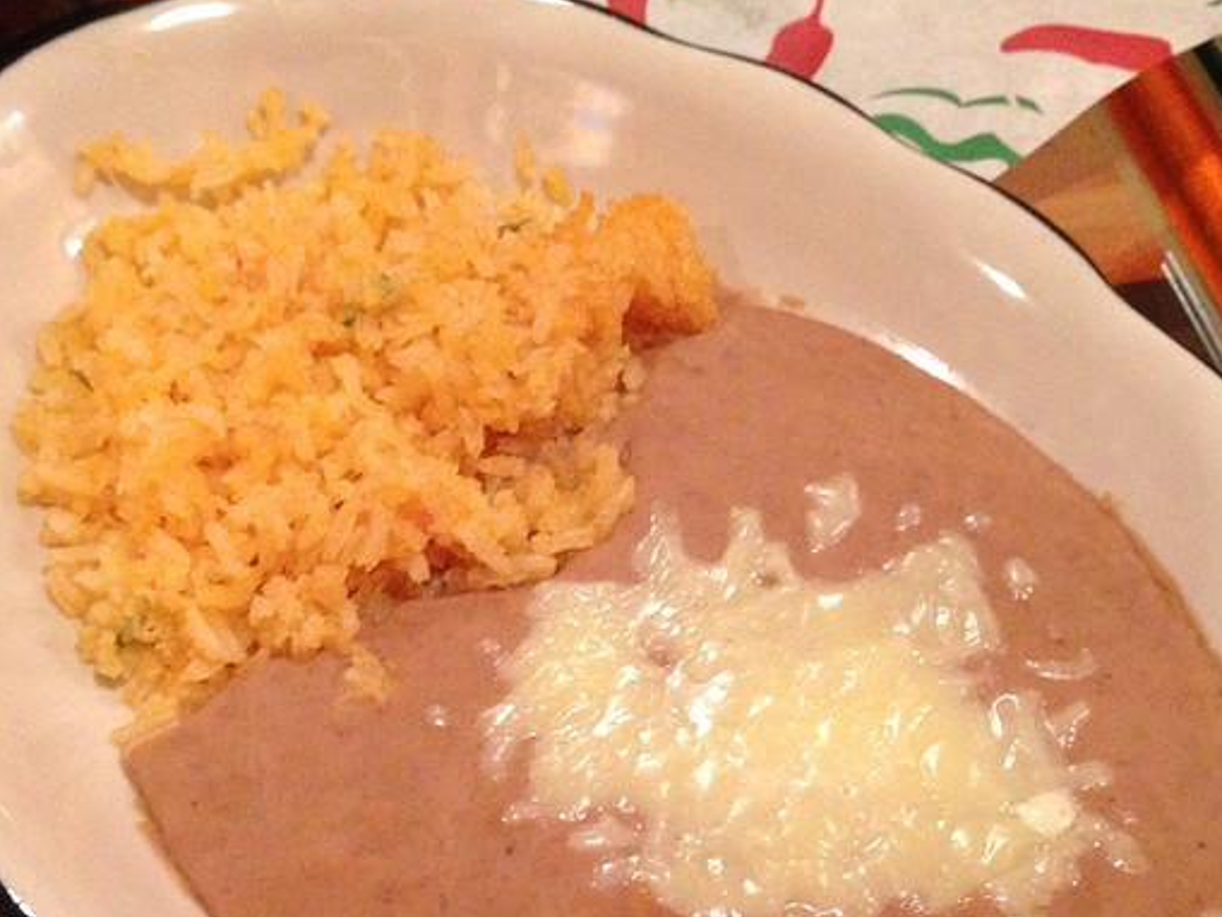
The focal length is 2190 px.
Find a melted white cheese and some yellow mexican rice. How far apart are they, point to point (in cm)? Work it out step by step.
Melted white cheese: at (788, 738), depth ~ 33.1 cm
Yellow mexican rice: at (332, 390), depth ~ 36.1 cm
Difference in the image plane ~ 9.2 cm
Depth difference = 36.1 - 33.1 = 3.0 cm
Total distance = sqrt(difference in the image plane**2 + depth difference**2) = sqrt(9.2**2 + 3.0**2) = 9.7 cm
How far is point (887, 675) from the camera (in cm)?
34.1
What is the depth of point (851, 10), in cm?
45.4
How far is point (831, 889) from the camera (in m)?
0.323
